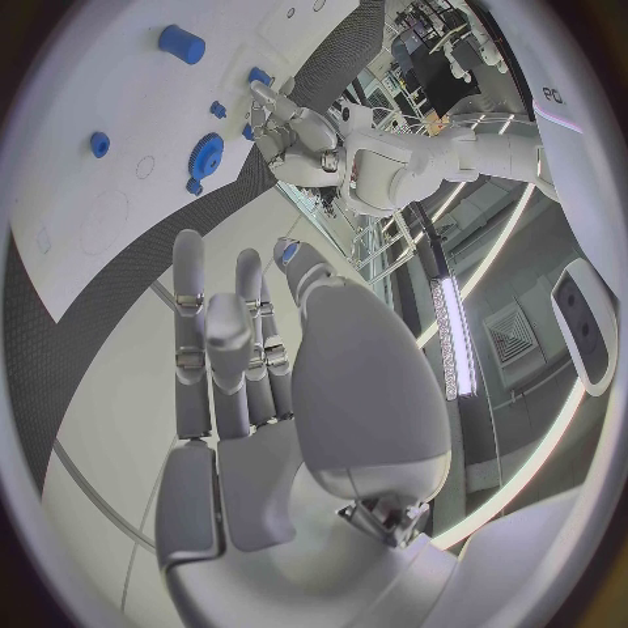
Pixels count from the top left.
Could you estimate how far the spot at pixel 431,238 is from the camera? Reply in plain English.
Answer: Somewhere near 62.5 cm.
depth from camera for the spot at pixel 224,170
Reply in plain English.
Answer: 28.7 cm, roughly.
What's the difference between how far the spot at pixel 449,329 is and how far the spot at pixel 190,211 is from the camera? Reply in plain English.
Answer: 24.2 cm behind.
